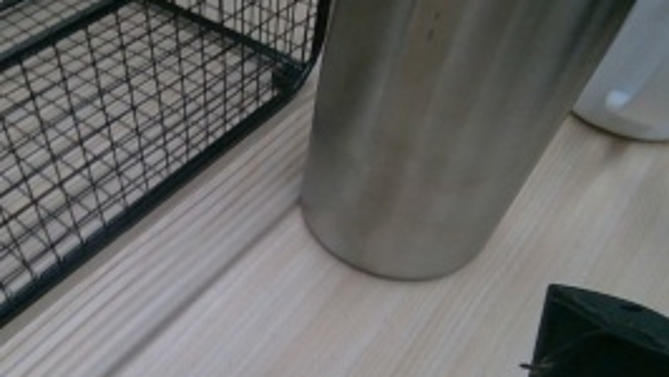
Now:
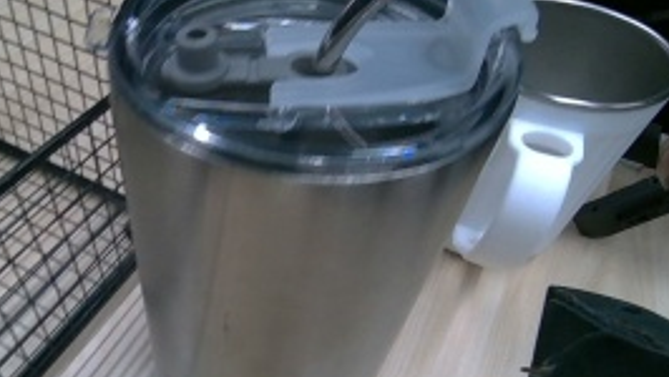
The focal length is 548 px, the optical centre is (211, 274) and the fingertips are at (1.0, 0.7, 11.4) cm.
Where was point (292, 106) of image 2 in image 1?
out of view
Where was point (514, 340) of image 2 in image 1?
[657, 207]
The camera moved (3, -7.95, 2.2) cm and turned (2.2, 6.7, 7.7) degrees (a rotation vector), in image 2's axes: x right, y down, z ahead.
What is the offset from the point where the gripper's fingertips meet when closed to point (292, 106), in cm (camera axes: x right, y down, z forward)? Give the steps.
Same point in image 1: out of view, so can't triangulate
Estimated depth ≈ 11.3 cm
Right of the camera = (x − centre x) × depth ÷ focal length = (292 − 211) × 11.3 ÷ 548 = 1.7 cm
Down from the camera = (y − centre y) × depth ÷ focal length = (106 − 274) × 11.3 ÷ 548 = -3.5 cm
Offset = (right, down, depth) − fingertips = (1.7, -3.5, 11.3) − (1.0, 0.7, 11.4) = (0.7, -4.2, -0.1) cm
If I closed now, would that point be between the fingertips? no
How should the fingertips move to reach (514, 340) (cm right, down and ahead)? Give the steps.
Same point in image 1: (657, 207)
Lens distortion: small
Corrected for the turn = (657, 207) rotated by (-2.2, -6.7, -7.7) degrees = (547, 183)
Shift in y = 183 − 340 = -157 px
Pixels from centre = 183 − 274 = -91 px
Depth = (focal length × move down − pixels from centre × move ahead) ÷ shift = (548 × (-7.95) − (-91) × 2.2) ÷ (-157) = (-4356.6 − (-200.2)) ÷ (-157) = -4156.4 ÷ (-157) = 26.5 cm
Right of the camera = (x − centre x) × depth ÷ focal length = (514 − 211) × 26.5 ÷ 548 = 14.7 cm
Down from the camera = (y − centre y) × depth ÷ focal length = (340 − 274) × 26.5 ÷ 548 = 3.2 cm
Offset = (right, down, depth) − fingertips = (14.7, 3.2, 26.5) − (1.0, 0.7, 11.4) = (13.7, 2.5, 15.1) cm
If I closed now, would that point be between the fingertips? no
